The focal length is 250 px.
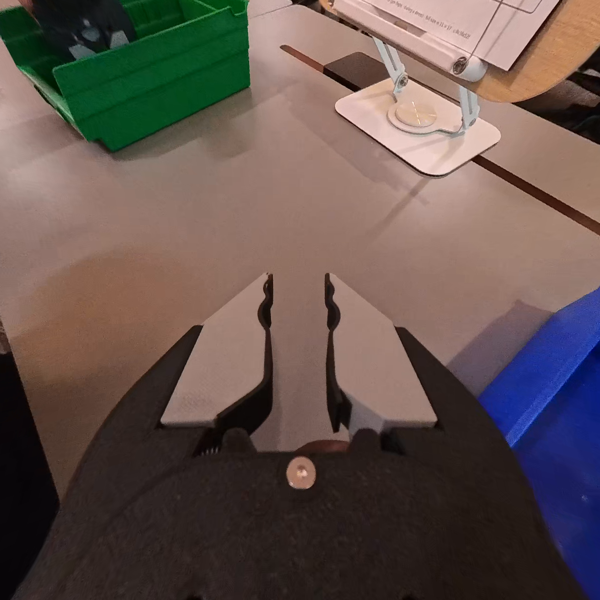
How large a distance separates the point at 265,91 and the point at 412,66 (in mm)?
288

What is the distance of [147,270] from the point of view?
11.11 inches

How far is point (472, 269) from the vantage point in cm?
28.1

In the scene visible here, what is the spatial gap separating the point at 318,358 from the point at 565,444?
8.30 inches

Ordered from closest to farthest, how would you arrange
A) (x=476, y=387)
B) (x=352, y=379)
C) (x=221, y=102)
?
1. (x=352, y=379)
2. (x=476, y=387)
3. (x=221, y=102)

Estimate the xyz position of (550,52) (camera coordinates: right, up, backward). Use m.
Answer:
(0.197, 0.195, -0.198)

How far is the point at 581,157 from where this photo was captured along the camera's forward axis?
0.363 m

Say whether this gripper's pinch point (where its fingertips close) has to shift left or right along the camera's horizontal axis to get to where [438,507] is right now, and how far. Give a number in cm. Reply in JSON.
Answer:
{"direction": "right", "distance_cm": 2.5}

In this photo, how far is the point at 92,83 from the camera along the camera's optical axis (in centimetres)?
30.1

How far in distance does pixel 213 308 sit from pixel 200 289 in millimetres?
28

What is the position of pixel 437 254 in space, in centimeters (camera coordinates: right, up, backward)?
(15.8, 5.2, -29.0)

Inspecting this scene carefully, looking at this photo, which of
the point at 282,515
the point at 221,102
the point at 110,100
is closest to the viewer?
the point at 282,515

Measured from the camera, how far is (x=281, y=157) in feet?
1.203

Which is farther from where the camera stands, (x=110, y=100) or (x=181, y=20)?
(x=181, y=20)

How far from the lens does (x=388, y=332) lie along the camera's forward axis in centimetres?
9.2

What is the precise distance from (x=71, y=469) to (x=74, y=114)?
0.390 metres

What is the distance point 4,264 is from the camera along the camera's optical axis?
285mm

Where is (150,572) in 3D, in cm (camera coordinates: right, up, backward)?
(-2.3, -4.1, -3.8)

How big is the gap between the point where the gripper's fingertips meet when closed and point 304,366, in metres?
0.113

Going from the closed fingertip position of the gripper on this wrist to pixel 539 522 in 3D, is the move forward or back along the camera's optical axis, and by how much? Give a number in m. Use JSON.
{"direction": "back", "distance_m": 0.106}

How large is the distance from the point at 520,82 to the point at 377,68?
0.362 m

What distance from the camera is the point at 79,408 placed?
22.0 cm

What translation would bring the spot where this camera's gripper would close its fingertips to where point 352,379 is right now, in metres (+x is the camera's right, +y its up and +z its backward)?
(0.016, -0.038, 0.079)

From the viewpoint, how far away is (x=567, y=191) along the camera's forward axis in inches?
13.15

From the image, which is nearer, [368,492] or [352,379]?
[368,492]

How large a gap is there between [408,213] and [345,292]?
0.257 m

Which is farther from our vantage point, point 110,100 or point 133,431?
point 110,100
